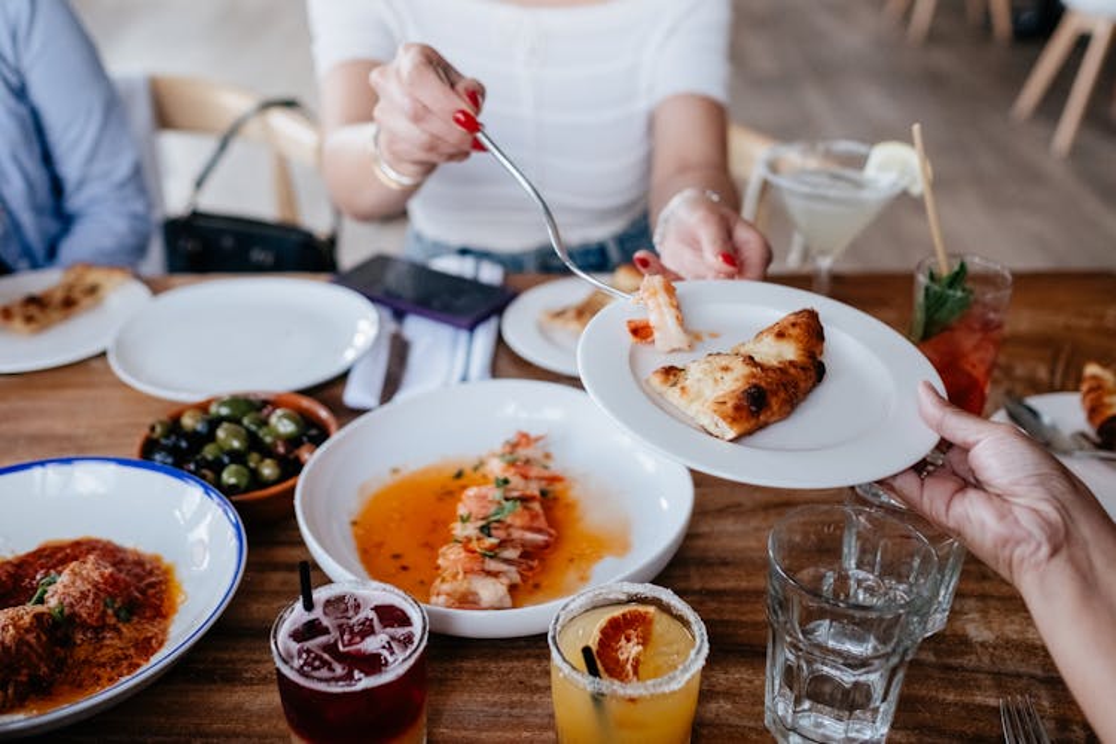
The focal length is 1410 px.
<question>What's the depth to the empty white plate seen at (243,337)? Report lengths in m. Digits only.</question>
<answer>1.175</answer>
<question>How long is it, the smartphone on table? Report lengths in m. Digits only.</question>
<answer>0.142</answer>
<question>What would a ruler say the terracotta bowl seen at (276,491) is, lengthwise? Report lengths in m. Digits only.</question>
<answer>0.132</answer>
